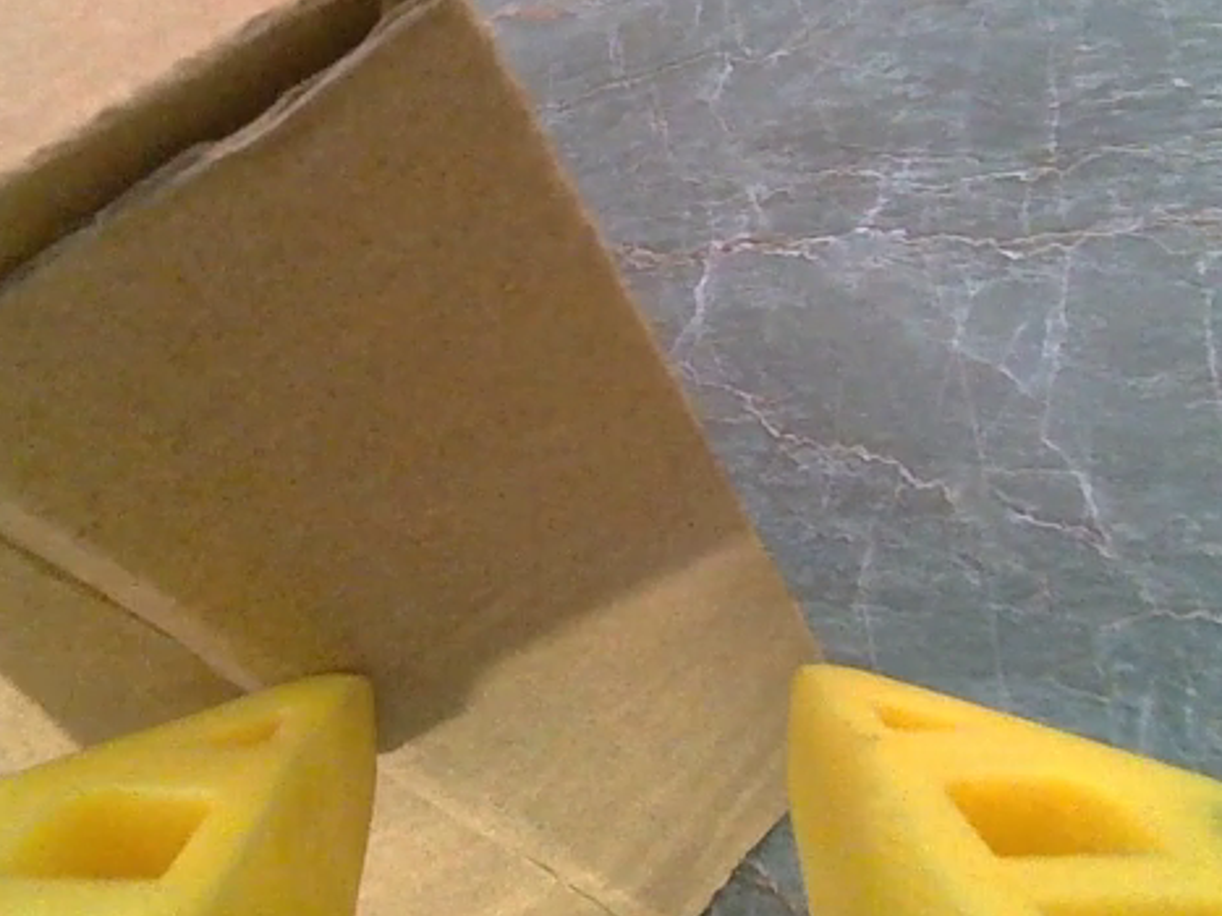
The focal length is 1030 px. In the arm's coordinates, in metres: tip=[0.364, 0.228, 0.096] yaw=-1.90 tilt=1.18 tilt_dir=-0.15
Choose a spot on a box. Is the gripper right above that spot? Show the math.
Box: at (166, 202)
Going straight down, the gripper lands at: (779, 884)
Error right in the picture ~ -0.006 m
Error up in the picture ~ 0.017 m
Picture right, in the arm's axes = (cos(yaw), sin(yaw)) = (cos(-1.90), sin(-1.90)) = (-0.323, -0.946)
Picture up, in the arm's axes = (-sin(yaw), cos(yaw)) = (0.946, -0.323)
Move = error right * picture right + error up * picture up = -0.006 * (-0.323, -0.946) + 0.017 * (0.946, -0.323) = (0.018, 0.000) m
Goal = tip + move = (0.364, 0.228) + (0.018, 0.000) = (0.382, 0.228) m
Length of the move = sqrt(0.018**2 + 0.000**2) = 0.018 m
Lined up (within 0.02 m)? 0.018 < 0.02, so yes
